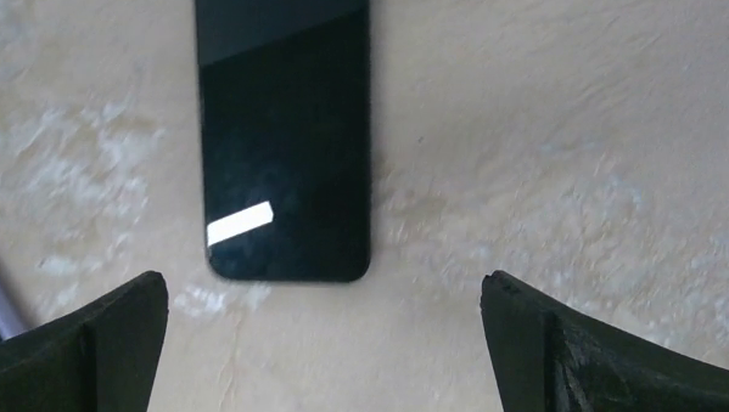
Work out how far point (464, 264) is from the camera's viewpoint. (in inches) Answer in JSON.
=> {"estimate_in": 8.9}
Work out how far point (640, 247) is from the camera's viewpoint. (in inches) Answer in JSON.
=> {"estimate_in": 8.7}
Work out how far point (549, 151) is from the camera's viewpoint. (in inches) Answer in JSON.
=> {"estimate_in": 8.7}
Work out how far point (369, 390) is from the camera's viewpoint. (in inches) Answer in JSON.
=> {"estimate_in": 9.1}
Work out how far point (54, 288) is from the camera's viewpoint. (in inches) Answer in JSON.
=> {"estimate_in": 9.2}
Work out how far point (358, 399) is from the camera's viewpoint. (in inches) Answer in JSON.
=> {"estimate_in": 9.2}
